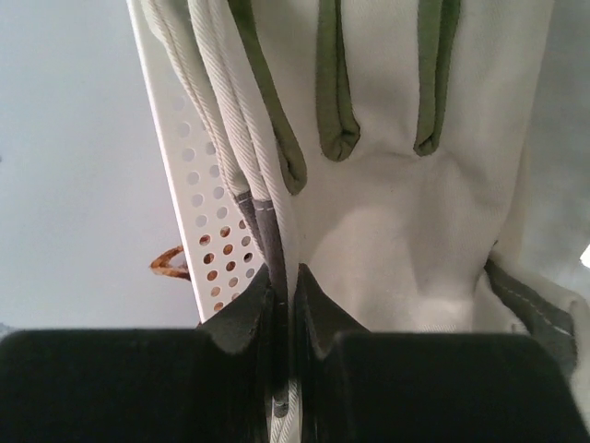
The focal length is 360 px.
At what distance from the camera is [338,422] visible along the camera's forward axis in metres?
0.039

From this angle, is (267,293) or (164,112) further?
(164,112)

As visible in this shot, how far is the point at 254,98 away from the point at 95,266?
7.58 inches

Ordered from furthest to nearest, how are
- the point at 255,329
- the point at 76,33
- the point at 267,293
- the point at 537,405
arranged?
1. the point at 76,33
2. the point at 267,293
3. the point at 255,329
4. the point at 537,405

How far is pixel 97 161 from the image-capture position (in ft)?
0.664

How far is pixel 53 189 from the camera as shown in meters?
0.193

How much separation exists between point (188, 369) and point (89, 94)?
0.638 ft

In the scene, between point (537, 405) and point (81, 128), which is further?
point (81, 128)

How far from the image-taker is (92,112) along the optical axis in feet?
0.618

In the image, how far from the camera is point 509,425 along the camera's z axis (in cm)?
2.9

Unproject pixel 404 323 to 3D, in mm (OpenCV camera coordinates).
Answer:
(59, 50, 184)

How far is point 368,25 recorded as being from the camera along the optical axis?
12.9 cm

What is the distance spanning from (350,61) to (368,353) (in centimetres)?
13.3

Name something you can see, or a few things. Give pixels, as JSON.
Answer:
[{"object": "cream glove", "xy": [406, 212]}]

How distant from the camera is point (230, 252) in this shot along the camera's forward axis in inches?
9.83

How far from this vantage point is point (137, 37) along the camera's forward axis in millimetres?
167

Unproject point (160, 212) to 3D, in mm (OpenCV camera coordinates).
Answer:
(-88, -8, 251)

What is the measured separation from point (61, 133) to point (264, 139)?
0.470ft
